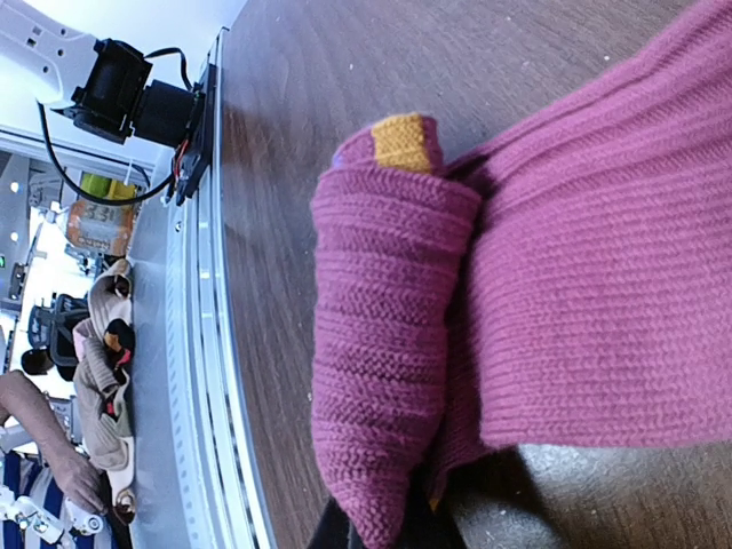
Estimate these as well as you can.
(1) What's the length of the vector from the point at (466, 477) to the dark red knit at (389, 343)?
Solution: As the crow flies, the point at (466, 477) to the dark red knit at (389, 343) is 4.1 centimeters.
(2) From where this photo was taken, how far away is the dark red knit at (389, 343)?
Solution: The depth of the dark red knit at (389, 343) is 7.4 centimeters.
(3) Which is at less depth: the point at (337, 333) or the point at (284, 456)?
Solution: Measured from the camera, the closer of the point at (337, 333) and the point at (284, 456) is the point at (337, 333).
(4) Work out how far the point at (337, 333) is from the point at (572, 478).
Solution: The real-world distance between the point at (337, 333) and the point at (572, 478) is approximately 5.7 centimeters.
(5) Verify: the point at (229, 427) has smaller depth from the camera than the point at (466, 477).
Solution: No
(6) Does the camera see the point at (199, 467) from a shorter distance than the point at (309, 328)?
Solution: No
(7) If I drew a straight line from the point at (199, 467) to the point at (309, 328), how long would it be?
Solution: The straight-line distance between the point at (199, 467) and the point at (309, 328) is 14.3 centimeters.
